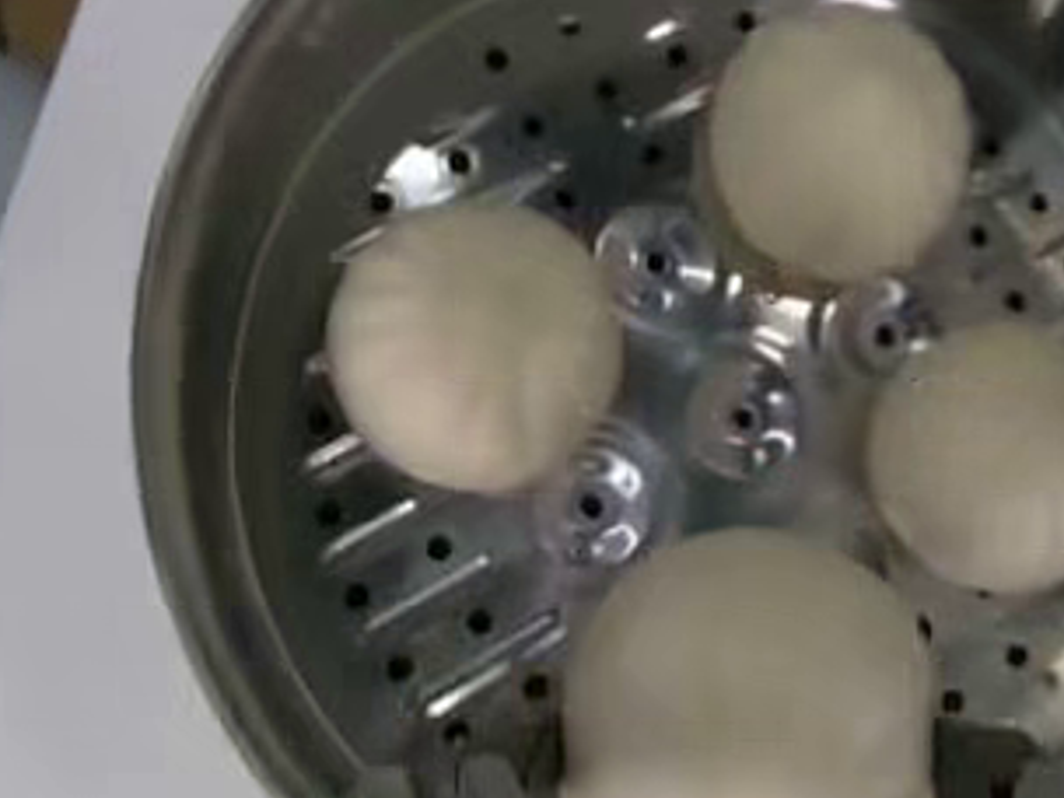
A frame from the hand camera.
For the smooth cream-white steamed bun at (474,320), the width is 7.0 cm.
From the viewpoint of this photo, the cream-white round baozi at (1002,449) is 29.9 cm away.
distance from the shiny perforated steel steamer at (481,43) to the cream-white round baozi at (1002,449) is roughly 18.7 cm
